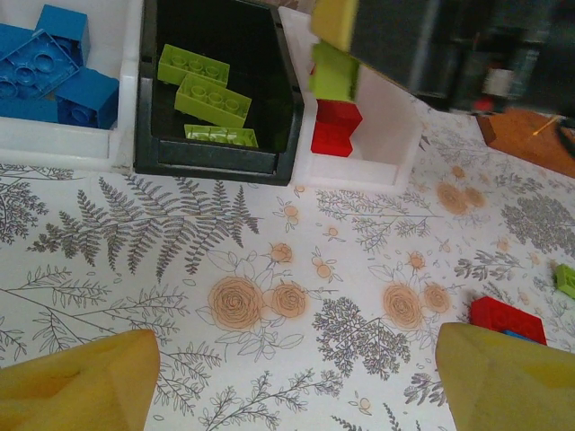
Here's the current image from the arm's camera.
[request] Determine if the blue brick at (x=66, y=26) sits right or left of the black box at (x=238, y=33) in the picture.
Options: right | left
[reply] left
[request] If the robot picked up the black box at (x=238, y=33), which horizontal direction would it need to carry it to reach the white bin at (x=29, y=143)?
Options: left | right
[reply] left
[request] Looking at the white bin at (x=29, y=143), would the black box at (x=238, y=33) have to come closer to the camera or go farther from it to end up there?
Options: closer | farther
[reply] closer
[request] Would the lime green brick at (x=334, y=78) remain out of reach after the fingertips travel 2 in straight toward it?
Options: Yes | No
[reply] Yes
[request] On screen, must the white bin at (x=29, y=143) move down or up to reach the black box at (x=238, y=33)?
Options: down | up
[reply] up
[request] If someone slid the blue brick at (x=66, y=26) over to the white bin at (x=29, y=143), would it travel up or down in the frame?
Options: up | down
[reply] down
